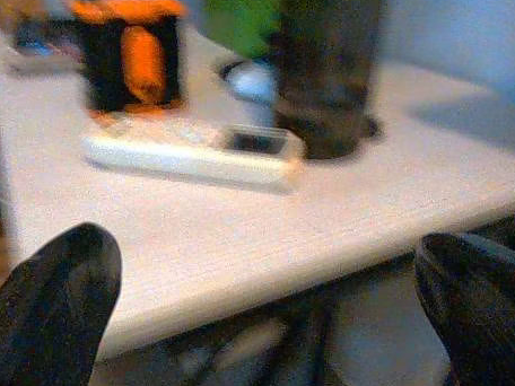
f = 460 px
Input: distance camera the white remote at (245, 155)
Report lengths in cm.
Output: 36.0 centimetres
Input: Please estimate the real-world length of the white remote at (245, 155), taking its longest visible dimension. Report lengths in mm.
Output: 185 millimetres
